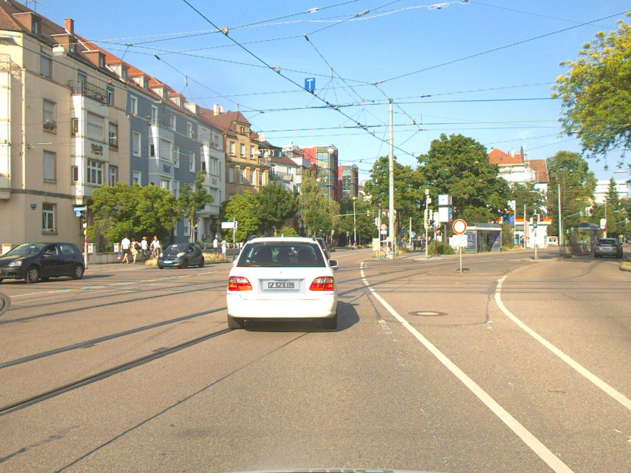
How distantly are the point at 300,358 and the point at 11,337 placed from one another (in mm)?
4947

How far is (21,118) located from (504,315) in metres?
37.3

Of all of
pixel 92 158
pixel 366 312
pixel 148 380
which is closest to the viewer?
pixel 148 380

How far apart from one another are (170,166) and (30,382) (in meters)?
55.8

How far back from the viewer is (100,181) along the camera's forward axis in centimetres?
4966

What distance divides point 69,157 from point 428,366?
1700 inches

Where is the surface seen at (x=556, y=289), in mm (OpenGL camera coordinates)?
(7051, -1464, -18693)

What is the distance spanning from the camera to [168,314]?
499 inches

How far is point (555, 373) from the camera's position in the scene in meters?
7.28

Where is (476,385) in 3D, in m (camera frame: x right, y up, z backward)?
(1.67, -1.47, -6.61)

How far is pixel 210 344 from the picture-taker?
899cm

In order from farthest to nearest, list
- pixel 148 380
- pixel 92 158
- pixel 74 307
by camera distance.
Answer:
pixel 92 158, pixel 74 307, pixel 148 380

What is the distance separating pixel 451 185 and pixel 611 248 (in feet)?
78.5

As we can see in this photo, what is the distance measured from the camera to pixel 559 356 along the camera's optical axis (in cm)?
825

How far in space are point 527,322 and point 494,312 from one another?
145cm

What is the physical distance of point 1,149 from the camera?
39.2 meters

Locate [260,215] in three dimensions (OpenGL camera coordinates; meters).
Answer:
(-5.79, 2.15, -66.22)

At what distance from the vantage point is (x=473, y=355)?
8.25 m

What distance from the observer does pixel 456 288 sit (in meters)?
18.8

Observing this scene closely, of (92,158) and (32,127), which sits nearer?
(32,127)

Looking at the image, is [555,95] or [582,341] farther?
[555,95]

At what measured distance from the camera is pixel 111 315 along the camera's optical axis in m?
12.5

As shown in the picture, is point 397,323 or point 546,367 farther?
point 397,323
